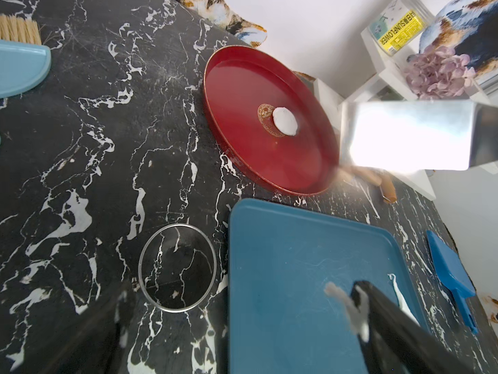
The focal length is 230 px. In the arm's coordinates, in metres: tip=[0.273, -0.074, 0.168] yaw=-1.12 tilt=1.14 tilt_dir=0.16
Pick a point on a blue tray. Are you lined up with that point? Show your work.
Blue tray: pixel (293, 248)
Where the gripper would land if it went straight down: (149, 312)
Offset right in the picture ≈ 0.176 m
Offset up in the picture ≈ 0.075 m
Picture right, in the arm's axes = (cos(yaw), sin(yaw)) = (cos(-1.12), sin(-1.12)) = (0.436, -0.900)
Picture up, in the arm's axes = (-sin(yaw), cos(yaw)) = (0.900, 0.436)
Move = offset right × picture right + offset up × picture up = 0.176 × (0.436, -0.900) + 0.075 × (0.900, 0.436) = (0.144, -0.126) m
Goal = tip + move = (0.273, -0.074) + (0.144, -0.126) = (0.417, -0.200) m
Distance to move = √(0.144² + (-0.126)²) = 0.191 m
Lined up (within 0.02 m)? 0.191 ≥ 0.02, so no
